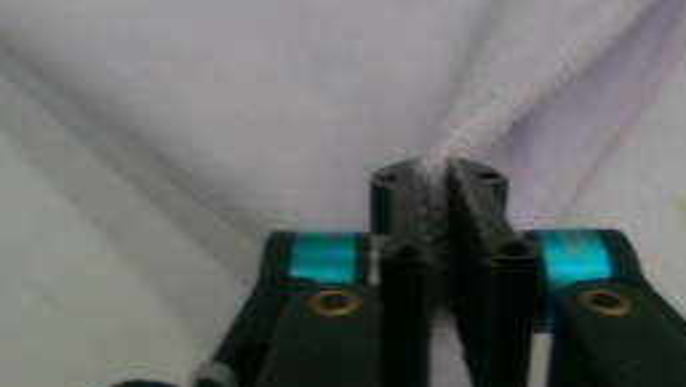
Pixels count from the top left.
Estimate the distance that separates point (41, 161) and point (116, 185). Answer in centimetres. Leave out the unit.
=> 2.9
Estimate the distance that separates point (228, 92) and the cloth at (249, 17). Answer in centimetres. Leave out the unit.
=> 3.4
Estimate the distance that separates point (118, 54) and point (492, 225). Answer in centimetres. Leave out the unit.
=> 15.3
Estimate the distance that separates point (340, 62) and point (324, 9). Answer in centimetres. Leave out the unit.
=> 2.6
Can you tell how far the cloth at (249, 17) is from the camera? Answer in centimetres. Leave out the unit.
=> 19.9
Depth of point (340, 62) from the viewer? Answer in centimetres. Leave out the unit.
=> 18.6
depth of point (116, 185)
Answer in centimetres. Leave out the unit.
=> 17.4
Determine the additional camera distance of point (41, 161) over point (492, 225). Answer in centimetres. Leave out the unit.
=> 9.7
